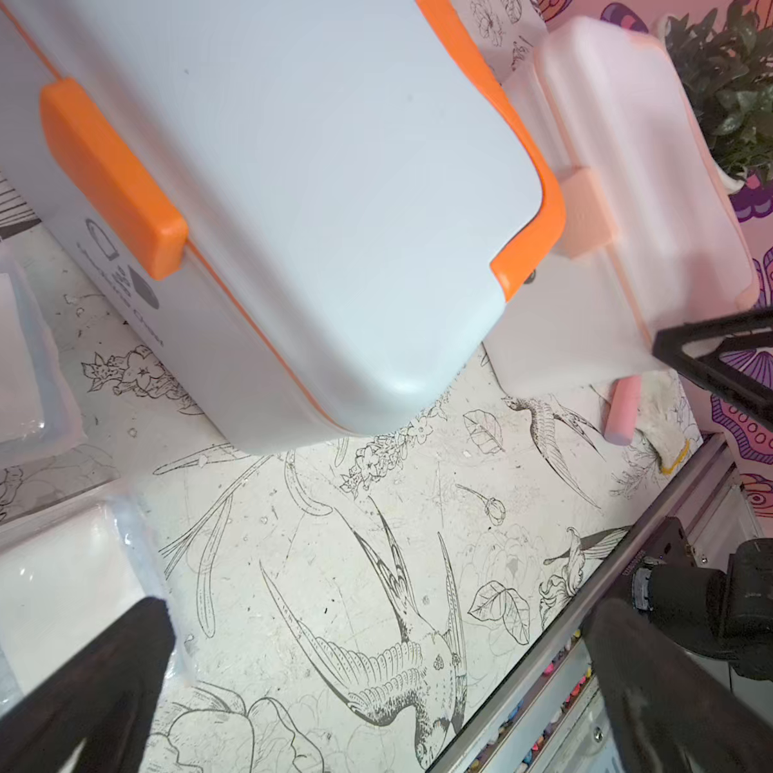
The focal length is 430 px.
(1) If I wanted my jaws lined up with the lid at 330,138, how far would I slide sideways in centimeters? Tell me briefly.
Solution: Close to 1.7 centimetres to the left.
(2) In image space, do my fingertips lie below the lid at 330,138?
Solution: Yes.
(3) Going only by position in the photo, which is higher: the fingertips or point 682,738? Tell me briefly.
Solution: In the photo, the fingertips appear higher than point 682,738.
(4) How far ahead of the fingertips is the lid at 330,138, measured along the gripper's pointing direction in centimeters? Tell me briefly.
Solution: Close to 8.8 centimetres.
